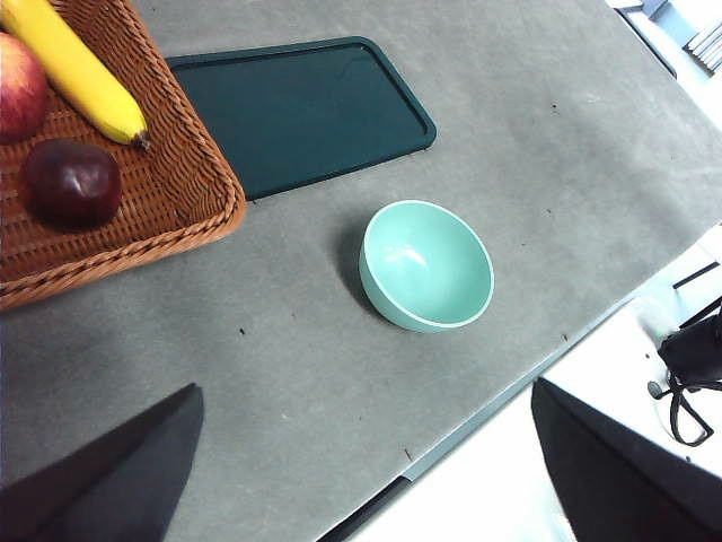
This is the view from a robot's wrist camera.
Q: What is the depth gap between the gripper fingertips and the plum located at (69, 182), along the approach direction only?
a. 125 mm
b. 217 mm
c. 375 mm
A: b. 217 mm
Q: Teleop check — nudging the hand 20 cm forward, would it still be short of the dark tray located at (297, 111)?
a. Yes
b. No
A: a. Yes
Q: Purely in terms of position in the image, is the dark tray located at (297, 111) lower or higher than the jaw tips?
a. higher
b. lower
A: a. higher
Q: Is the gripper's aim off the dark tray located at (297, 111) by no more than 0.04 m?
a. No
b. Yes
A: a. No
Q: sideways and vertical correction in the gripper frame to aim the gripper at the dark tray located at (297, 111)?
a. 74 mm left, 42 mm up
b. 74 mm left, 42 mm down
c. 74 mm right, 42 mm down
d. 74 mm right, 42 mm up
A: a. 74 mm left, 42 mm up
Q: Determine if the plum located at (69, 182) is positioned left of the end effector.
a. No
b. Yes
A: b. Yes
